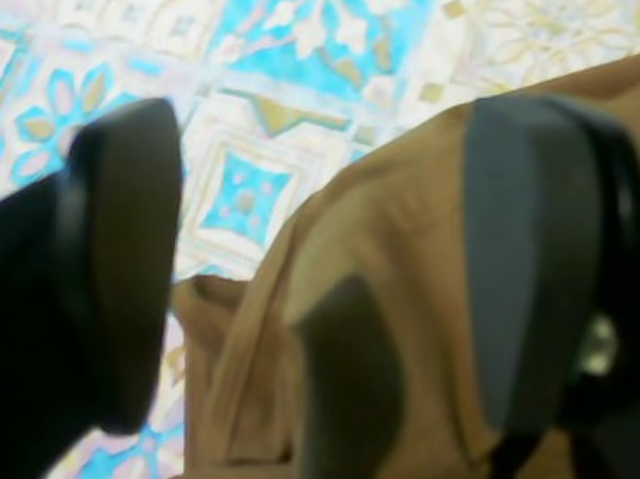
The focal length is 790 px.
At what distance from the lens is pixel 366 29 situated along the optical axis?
0.922 feet

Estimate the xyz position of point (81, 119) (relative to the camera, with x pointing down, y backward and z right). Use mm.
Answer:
(-50, -324, -98)

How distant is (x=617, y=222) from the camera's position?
0.083 metres

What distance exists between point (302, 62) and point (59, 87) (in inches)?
4.49

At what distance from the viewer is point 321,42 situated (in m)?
0.287

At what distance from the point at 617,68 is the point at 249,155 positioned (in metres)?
0.129

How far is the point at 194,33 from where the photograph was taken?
0.314 m

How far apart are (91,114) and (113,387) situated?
251mm

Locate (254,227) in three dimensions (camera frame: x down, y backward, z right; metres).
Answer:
(-0.005, -0.275, -0.022)

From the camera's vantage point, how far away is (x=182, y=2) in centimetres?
32.1

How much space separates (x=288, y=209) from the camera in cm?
27.2

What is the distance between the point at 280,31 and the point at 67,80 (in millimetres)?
100

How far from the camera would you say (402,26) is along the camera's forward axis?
27.5cm

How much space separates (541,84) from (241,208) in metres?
0.111

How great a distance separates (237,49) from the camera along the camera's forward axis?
0.302m

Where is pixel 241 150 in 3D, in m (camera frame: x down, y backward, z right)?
(-0.033, -0.287, -0.028)

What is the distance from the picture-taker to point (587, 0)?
25.0cm
